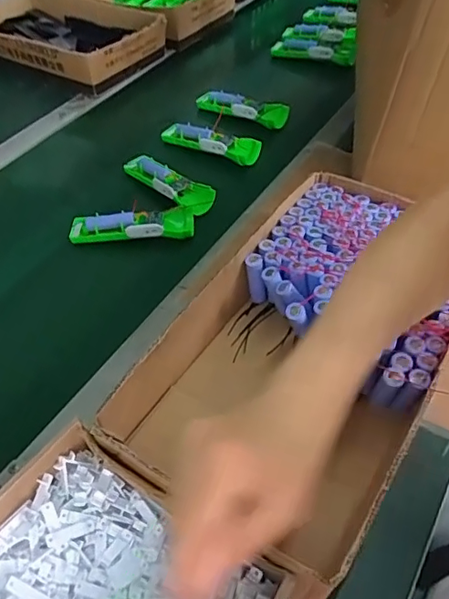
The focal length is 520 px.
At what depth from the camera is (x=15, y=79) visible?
985 millimetres

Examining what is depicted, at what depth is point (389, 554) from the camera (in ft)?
1.646

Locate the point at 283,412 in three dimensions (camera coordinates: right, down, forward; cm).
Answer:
(3.5, 6.7, 31.0)

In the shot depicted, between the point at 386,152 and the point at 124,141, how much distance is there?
54.3cm

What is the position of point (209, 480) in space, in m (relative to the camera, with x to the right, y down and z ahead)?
(-0.008, 0.098, 0.278)

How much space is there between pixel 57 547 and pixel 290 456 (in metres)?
0.210

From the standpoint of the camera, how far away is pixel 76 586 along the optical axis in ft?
1.228

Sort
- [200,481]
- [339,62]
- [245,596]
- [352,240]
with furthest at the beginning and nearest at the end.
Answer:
[339,62]
[352,240]
[245,596]
[200,481]

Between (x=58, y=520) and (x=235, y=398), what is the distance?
200 millimetres

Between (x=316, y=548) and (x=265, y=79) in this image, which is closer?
(x=316, y=548)

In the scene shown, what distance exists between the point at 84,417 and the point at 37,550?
12.6cm

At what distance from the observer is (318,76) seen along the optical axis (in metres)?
1.037

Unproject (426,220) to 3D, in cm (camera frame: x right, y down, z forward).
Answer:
(14.7, -5.7, 39.2)

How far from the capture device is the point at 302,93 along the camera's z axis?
1068mm

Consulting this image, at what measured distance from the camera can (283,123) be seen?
84.0 centimetres

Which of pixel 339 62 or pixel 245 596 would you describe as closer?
pixel 245 596

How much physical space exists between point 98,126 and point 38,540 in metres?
0.771

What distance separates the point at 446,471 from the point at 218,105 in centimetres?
64.3

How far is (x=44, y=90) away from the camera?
0.962 meters

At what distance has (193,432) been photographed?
28.8 centimetres

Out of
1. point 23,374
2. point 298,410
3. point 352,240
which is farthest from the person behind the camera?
point 23,374

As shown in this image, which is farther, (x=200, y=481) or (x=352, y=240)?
(x=352, y=240)

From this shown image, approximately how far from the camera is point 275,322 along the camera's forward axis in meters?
0.567
